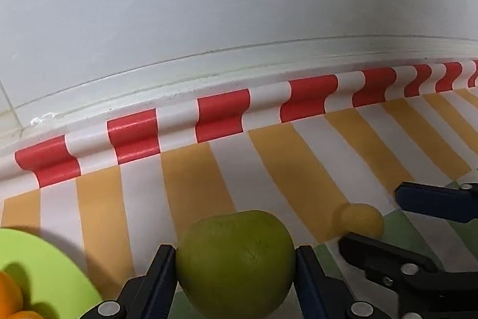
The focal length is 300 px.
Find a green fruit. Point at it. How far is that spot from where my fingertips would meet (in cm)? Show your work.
Where the fingertips would meet: pixel (234, 254), depth ≈ 13.1 cm
Green fruit: pixel (234, 262), depth ≈ 9.3 cm
Ahead = object depth - fingertip depth = 9.3 - 13.1 = -3.8 cm
Right of the fingertips ≈ 0.0 cm
Down from the fingertips ≈ -0.7 cm
Distance = √(ahead² + right² + down²) = √((-3.8)² + 0.0² + (-0.7)²) = 3.9 cm
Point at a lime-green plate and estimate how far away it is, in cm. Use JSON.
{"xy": [55, 288], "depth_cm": 13.1}
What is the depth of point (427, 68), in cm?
24.9
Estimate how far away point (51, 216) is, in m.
0.181
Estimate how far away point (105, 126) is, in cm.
18.5
